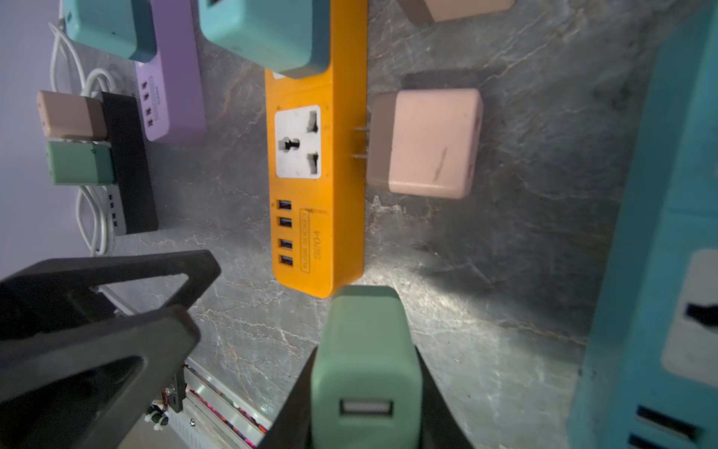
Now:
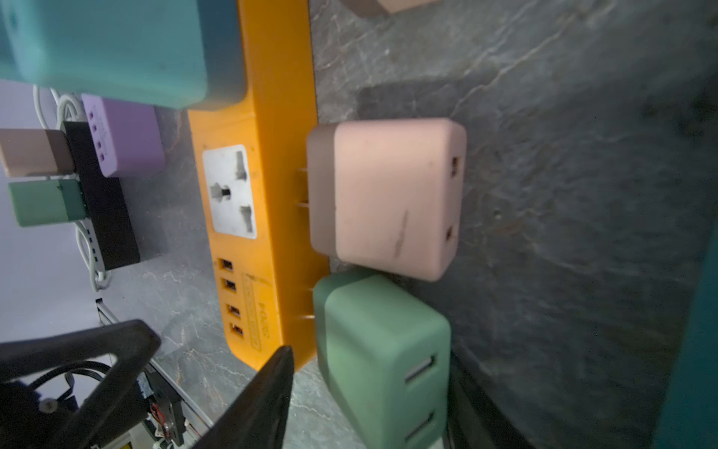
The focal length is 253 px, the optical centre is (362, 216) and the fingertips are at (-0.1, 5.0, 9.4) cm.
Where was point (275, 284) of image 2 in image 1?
[332, 213]
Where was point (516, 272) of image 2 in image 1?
[511, 203]
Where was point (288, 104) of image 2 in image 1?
[351, 80]
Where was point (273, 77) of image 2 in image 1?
[344, 58]
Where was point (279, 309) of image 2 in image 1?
[332, 233]
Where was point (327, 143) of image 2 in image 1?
[390, 103]
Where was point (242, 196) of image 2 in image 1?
[311, 145]
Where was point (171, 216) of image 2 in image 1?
[203, 182]
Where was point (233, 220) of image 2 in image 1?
[298, 166]
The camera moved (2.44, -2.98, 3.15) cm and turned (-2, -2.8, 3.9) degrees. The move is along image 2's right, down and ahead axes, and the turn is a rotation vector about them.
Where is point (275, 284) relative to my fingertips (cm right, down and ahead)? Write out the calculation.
Same point in image 1: (332, 213)
Lens distortion: small
Without the rotation = (332, 213) rotated by (2, 2.8, -3.9) degrees = (344, 206)
Parallax in y = 206 - 284 = -78 px
Pixels from centre = 206 - 216 = -10 px
Depth = (focal length * move down - pixels from centre * move ahead) / parallax = (253 * (-2.98) - (-10) * 3.15) / (-78) = (-753.94 - (-31.5)) / (-78) = -722.44 / (-78) = 9.3 cm
Right of the camera: about -3.2 cm
Down from the camera: about 2.3 cm
Offset = (right, down, depth) - fingertips = (-3.2, 2.3, 9.3) - (-0.1, 5.0, 9.4) = (-3.1, -2.7, -0.1) cm
Between the fingers? no
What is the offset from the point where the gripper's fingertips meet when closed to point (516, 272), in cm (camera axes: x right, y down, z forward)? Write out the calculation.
Same point in image 1: (511, 203)
Lens distortion: small
Without the rotation = (511, 203) rotated by (2, 2.8, -3.9) degrees = (527, 183)
Parallax in y = 183 - 272 = -89 px
Pixels from centre = 183 - 216 = -33 px
Depth = (focal length * move down - pixels from centre * move ahead) / parallax = (253 * (-2.98) - (-33) * 3.15) / (-89) = (-753.94 - (-103.95)) / (-89) = -649.99 / (-89) = 7.3 cm
Right of the camera = (x - centre x) * depth / focal length = (516 - 362) * 7.3 / 253 = 4.4 cm
Down from the camera = (y - centre y) * depth / focal length = (272 - 216) * 7.3 / 253 = 1.6 cm
Offset = (right, down, depth) - fingertips = (4.4, 1.6, 7.3) - (-0.1, 5.0, 9.4) = (4.5, -3.4, -2.1) cm
Between the fingers? no
